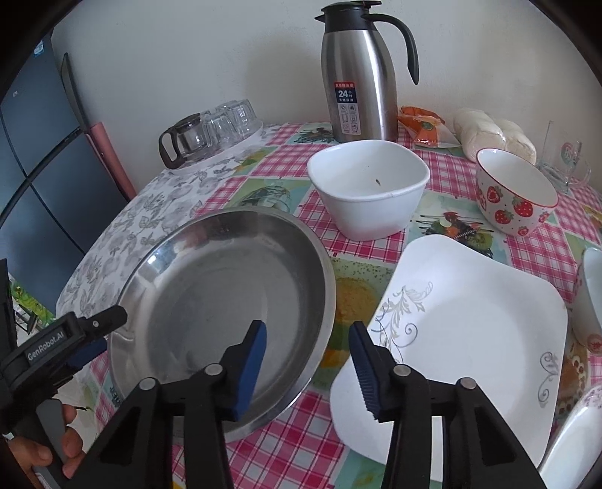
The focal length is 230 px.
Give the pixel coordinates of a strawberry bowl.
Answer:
(516, 192)

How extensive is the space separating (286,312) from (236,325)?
0.047m

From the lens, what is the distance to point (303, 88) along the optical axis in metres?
0.442

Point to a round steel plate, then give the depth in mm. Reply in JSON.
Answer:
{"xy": [211, 301], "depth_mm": 212}

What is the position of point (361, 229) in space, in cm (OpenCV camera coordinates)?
(5.1, -3.3, 20.3)

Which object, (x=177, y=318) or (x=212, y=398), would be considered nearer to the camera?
(x=212, y=398)

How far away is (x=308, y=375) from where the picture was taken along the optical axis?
0.124 meters

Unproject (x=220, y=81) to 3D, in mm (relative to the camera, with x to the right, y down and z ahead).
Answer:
(-246, -532, 479)

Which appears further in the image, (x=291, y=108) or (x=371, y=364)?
(x=291, y=108)

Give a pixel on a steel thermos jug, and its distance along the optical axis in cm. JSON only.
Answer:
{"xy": [358, 75], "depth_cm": 26.1}

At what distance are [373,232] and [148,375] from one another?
0.255m

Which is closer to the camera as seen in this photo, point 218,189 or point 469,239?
point 469,239

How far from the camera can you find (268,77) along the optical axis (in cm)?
44.2

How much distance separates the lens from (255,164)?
1.236 feet

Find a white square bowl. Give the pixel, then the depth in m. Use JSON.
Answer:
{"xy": [369, 188], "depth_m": 0.261}

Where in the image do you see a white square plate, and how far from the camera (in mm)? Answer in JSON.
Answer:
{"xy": [470, 339], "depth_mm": 134}

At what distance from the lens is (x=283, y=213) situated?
0.221 m

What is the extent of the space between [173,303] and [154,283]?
0.138ft

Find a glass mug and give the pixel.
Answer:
(564, 162)

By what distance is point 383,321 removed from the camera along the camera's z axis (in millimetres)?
145

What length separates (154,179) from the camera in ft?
1.689

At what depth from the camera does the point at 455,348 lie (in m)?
0.134

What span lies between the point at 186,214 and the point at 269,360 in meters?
0.278
